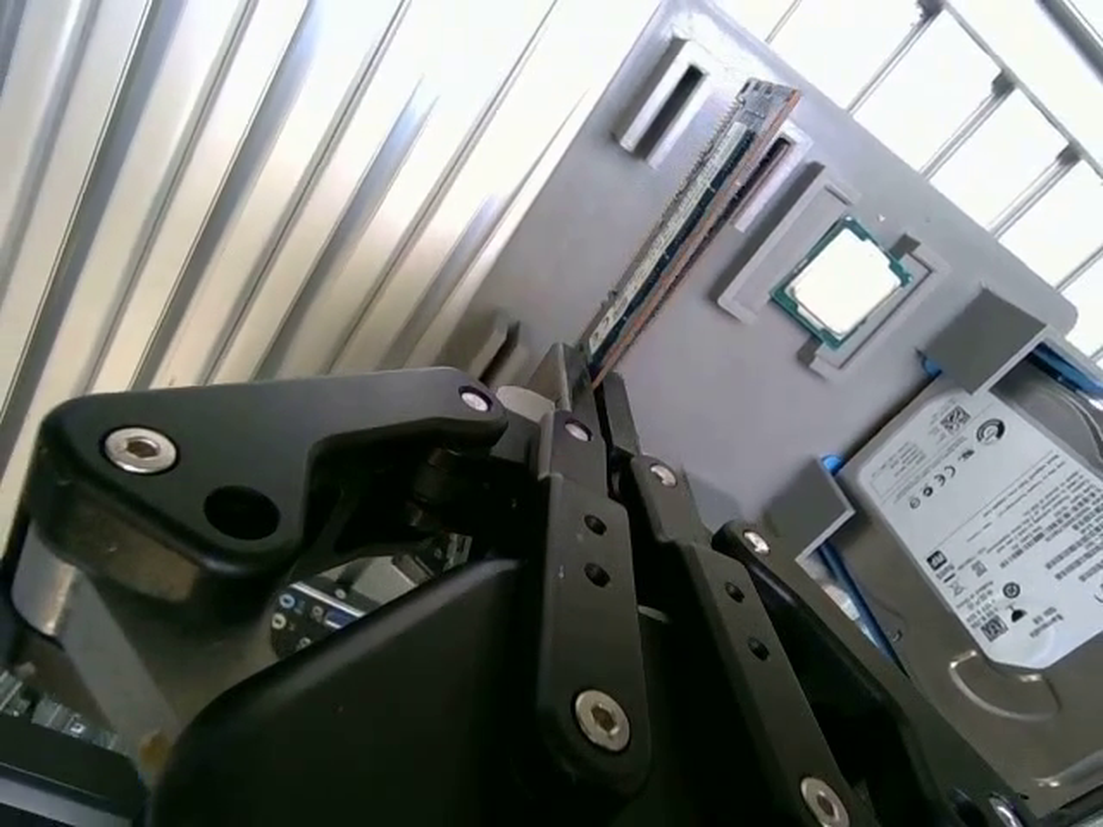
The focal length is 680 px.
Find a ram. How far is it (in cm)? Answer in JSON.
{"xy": [690, 198], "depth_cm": 14.2}
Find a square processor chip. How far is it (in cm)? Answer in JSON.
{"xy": [848, 278], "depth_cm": 24.5}
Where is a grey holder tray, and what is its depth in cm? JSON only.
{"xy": [690, 395], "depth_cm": 28.1}
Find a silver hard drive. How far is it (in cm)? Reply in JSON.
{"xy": [990, 517], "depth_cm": 22.6}
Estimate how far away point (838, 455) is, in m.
0.30
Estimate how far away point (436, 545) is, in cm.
11.0
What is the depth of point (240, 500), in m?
0.07
